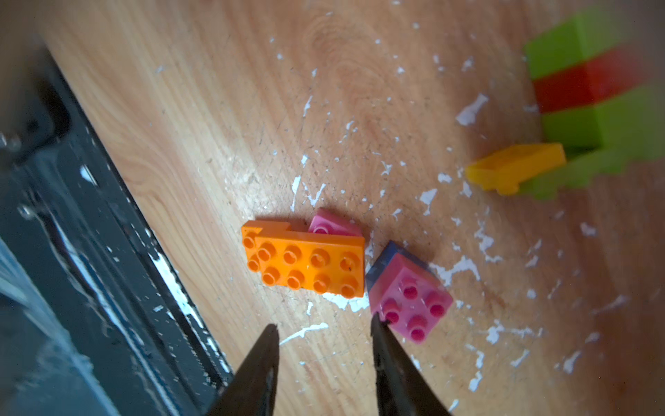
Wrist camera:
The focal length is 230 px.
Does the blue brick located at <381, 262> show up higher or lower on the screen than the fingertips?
Higher

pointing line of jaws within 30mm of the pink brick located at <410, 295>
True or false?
False

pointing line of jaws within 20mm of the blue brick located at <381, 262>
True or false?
False

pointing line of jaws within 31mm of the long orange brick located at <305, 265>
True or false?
True

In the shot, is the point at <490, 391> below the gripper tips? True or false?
True

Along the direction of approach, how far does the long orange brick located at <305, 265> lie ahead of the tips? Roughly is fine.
39mm

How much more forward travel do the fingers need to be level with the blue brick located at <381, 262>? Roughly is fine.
56mm

